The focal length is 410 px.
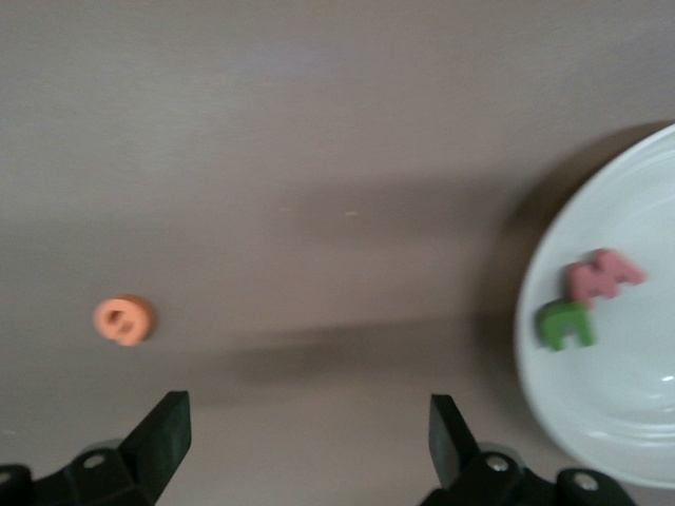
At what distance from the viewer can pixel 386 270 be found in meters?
0.216

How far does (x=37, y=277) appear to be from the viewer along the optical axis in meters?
0.218

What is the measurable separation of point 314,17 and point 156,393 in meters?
0.217

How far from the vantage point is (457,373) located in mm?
231

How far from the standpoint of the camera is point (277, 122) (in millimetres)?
198

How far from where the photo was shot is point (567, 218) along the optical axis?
0.614ft

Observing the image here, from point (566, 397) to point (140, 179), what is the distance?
25.3 cm

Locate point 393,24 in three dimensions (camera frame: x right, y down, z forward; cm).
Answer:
(2.5, -10.7, 18.8)

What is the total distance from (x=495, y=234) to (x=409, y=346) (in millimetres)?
76

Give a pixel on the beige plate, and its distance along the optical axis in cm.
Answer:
(623,390), 22.7 cm

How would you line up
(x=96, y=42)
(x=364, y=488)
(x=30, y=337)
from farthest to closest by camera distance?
(x=364, y=488), (x=30, y=337), (x=96, y=42)

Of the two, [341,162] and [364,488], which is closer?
[341,162]

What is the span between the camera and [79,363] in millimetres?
230

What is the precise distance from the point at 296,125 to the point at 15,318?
0.617ft

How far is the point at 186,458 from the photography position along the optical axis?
24.5 cm

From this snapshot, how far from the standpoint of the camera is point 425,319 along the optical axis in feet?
0.731

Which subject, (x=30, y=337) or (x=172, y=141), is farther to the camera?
(x=30, y=337)

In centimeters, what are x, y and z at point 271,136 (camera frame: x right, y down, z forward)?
(-3.4, -5.8, 20.0)
